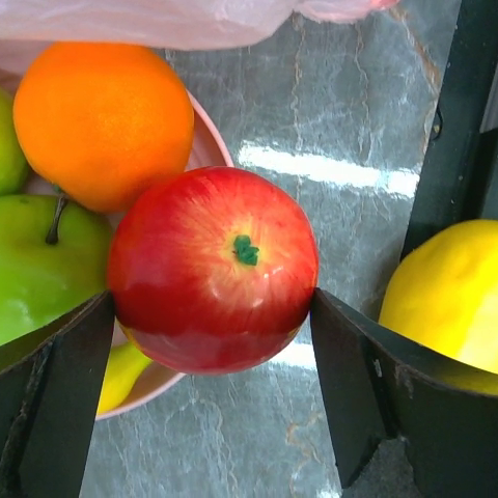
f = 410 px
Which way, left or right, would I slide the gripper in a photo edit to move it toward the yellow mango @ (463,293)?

Right

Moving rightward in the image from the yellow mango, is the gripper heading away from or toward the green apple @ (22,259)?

Away from

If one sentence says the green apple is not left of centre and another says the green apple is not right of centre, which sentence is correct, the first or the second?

The second

